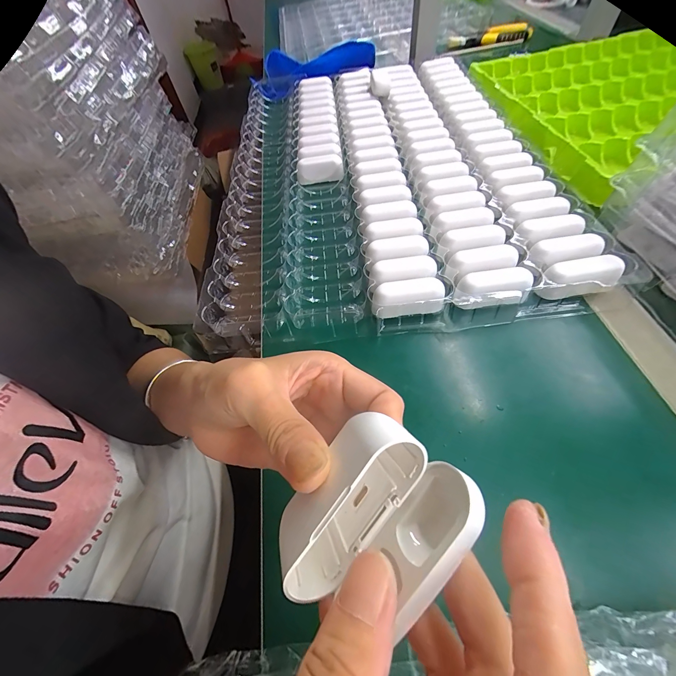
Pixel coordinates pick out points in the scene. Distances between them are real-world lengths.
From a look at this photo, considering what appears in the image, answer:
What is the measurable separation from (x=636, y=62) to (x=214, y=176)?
4.733ft

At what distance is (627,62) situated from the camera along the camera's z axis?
455 millimetres

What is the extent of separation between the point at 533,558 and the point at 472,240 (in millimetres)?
268

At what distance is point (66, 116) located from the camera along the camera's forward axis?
0.554m

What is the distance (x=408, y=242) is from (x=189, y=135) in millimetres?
1185

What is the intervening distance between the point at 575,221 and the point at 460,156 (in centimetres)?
15.6

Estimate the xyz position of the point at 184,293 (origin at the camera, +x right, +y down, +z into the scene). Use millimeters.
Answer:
(-487, -142, 955)

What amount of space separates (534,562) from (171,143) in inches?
48.15

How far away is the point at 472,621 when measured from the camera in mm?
92

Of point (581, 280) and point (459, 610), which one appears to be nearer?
point (459, 610)

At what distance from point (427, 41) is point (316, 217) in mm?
443

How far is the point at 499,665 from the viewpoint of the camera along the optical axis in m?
0.083

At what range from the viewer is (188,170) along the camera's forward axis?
3.274ft

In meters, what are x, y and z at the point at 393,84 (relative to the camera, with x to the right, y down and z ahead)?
(0.088, -0.406, 0.482)

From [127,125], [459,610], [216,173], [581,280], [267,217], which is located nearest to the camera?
[459,610]

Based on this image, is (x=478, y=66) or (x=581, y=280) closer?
(x=581, y=280)

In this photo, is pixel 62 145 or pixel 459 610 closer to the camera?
pixel 459 610

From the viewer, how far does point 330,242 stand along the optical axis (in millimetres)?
347

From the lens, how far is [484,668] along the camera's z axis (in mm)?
85

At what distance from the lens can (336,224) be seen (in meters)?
0.365

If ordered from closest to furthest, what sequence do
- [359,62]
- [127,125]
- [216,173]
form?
[359,62]
[127,125]
[216,173]

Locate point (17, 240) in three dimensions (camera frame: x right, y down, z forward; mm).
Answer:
(-187, -57, 175)

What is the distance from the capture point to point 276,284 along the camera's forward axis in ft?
1.035
